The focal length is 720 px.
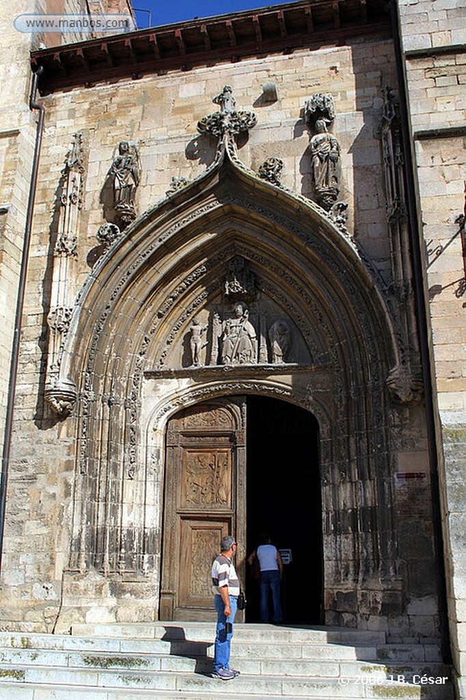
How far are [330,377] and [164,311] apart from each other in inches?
94.5

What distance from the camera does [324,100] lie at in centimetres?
921

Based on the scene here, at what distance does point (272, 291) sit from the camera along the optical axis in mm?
9500

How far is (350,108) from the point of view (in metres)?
9.27

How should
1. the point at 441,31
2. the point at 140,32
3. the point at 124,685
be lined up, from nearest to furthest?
the point at 124,685, the point at 441,31, the point at 140,32

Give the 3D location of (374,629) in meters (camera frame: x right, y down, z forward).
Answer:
(1.46, 2.89, 7.43)

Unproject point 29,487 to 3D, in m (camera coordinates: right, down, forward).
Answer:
(-2.48, 1.68, 8.73)

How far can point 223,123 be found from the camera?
371 inches

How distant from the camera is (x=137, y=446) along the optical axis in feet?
29.8

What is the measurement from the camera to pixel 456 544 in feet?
20.5

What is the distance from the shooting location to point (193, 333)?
9.59m

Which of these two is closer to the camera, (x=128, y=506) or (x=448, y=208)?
(x=448, y=208)

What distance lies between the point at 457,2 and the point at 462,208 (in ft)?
9.86

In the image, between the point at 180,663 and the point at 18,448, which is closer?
the point at 180,663

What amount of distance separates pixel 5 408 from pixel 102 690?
3812mm

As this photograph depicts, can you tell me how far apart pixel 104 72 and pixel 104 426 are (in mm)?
5261

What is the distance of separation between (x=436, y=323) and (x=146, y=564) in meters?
4.56

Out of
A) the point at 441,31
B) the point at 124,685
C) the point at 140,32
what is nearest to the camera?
the point at 124,685

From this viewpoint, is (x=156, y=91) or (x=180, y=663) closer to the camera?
(x=180, y=663)

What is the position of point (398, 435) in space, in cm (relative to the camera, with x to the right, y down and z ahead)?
(181, 93, 787)

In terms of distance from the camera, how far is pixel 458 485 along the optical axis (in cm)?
635

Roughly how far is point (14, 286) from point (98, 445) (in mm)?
2412

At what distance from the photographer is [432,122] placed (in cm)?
789
